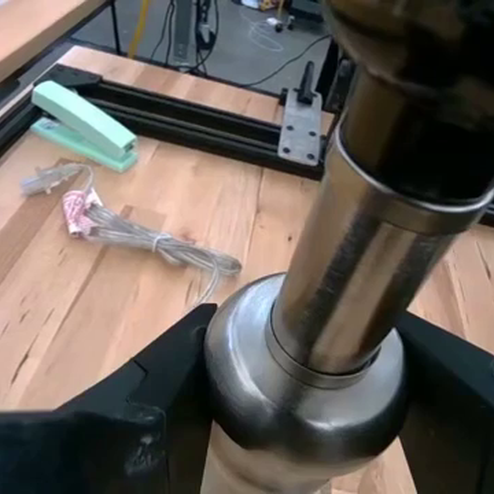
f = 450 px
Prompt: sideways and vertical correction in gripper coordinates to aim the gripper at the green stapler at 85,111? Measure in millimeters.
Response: left: 178 and up: 37

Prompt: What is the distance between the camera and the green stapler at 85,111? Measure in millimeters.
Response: 414

